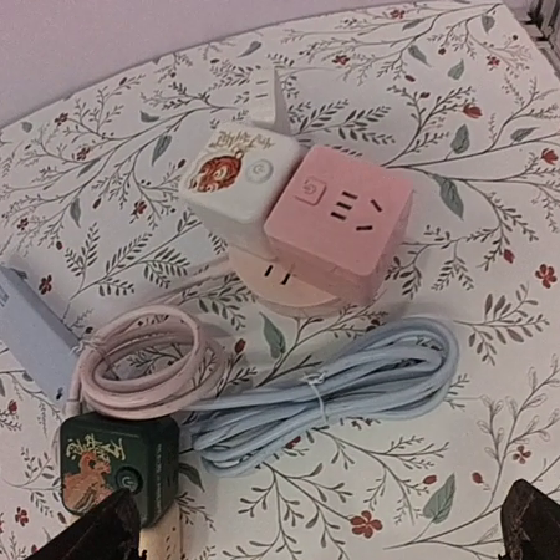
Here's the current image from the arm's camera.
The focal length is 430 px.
Numbering them 1 and 2 from the left in this photo, which gets number 1, the light blue power strip or the pale pink plug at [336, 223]?
A: the pale pink plug B: the light blue power strip
Answer:
B
Would the light blue power strip have to move leftward in the picture to reach its centre?
A: yes B: no
Answer:
B
If a tool sweeps the pale pink plug rightward in the camera image, does the pale pink plug get closer to the dark green socket cube at [110, 454]?
A: yes B: no
Answer:
B
To group a napkin with the dark green socket cube at [110, 454], which side of the photo, left or right, should it be placed on?
A: right B: left
Answer:
B
